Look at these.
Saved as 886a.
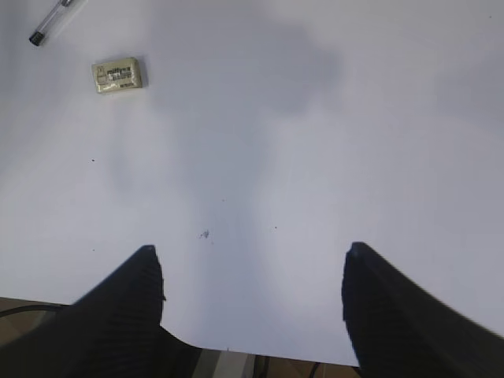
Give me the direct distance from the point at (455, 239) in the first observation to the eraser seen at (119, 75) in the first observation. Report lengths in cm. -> 28.1 cm
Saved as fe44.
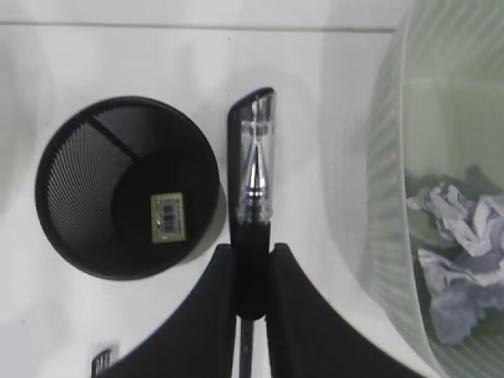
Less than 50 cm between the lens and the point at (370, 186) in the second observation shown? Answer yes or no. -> yes
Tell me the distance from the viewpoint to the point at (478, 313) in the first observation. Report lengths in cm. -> 30.2 cm
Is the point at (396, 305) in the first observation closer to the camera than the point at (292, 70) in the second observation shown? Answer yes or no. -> yes
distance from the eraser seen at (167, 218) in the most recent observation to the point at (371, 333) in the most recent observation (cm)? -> 15.8 cm
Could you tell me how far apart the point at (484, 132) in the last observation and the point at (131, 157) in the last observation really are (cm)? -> 25.4 cm
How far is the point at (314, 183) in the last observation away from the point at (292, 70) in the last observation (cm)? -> 8.9 cm
